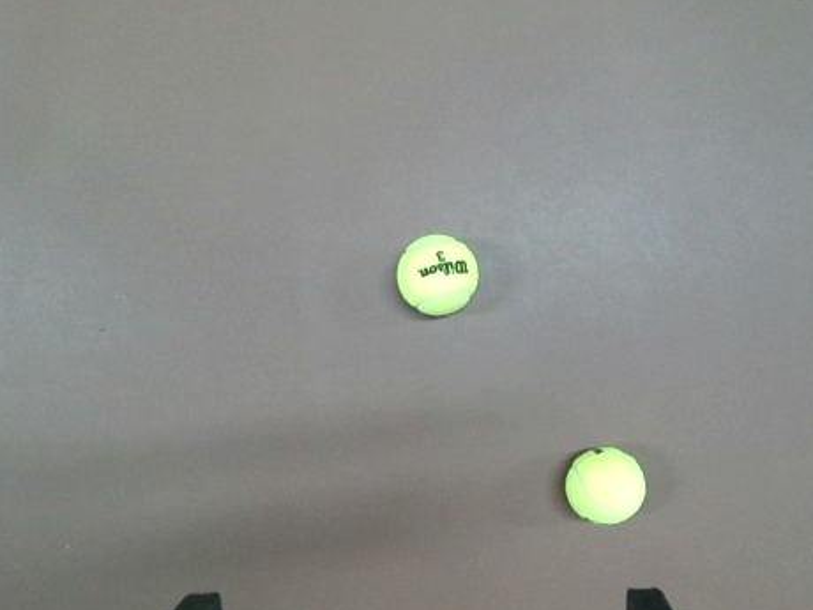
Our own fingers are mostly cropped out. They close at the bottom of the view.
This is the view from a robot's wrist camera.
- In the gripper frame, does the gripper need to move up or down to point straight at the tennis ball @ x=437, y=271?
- up
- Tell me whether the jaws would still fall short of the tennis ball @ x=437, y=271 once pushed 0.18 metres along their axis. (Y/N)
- Y
